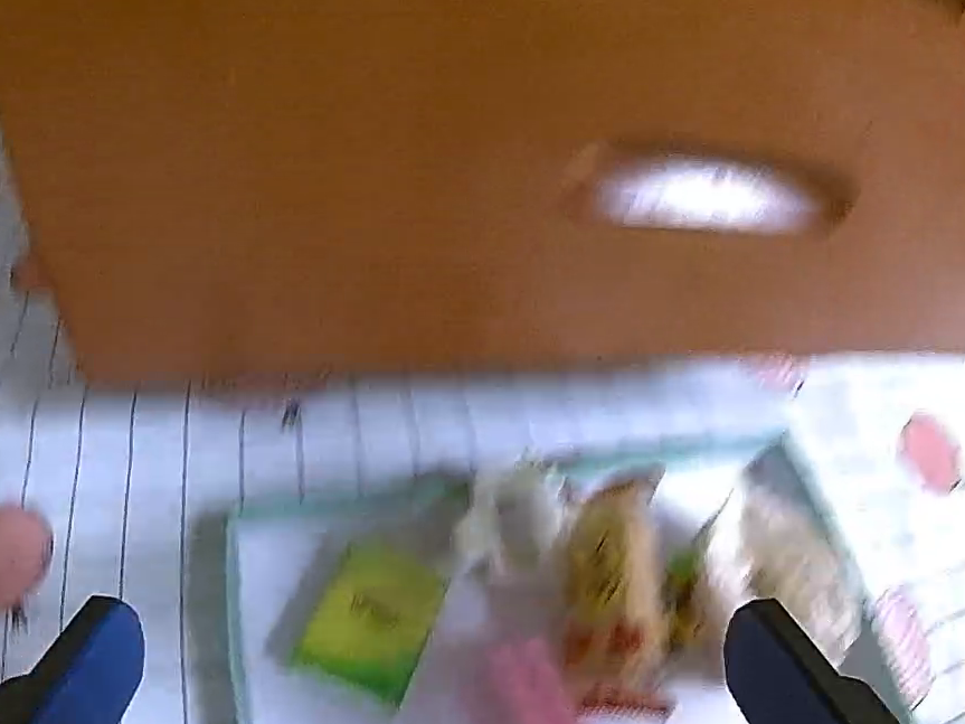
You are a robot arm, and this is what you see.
Left or right: which way does the cracker packet travel to reach the green box at <368, 623> in this shot? Format: JSON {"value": "left"}
I'm curious, is the green box at <368, 623> wider than 69 mm? Format: JSON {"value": false}
